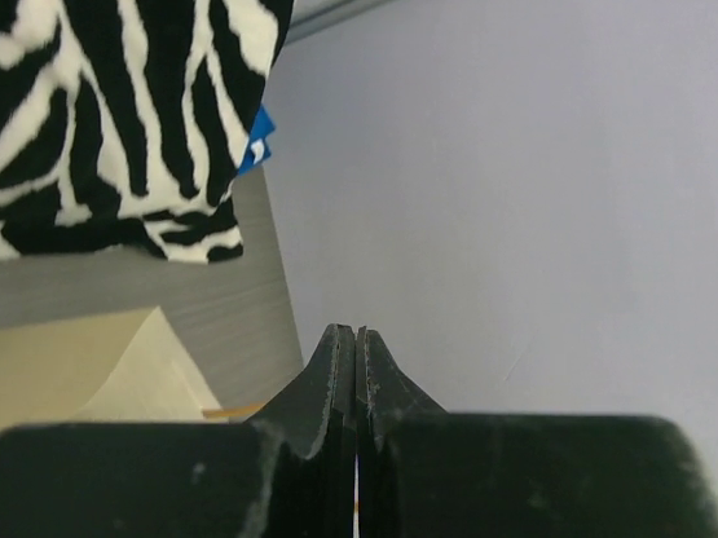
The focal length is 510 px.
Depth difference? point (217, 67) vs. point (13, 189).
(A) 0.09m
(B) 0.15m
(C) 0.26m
A
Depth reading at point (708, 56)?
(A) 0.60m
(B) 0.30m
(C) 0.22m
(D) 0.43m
A
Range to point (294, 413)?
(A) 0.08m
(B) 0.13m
A
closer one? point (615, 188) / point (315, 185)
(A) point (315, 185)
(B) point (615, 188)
B
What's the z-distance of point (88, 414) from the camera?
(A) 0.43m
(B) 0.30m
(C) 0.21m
C
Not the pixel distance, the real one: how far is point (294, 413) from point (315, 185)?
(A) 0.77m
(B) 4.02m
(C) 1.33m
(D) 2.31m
A
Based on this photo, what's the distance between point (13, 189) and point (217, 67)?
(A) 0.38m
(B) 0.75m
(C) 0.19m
C
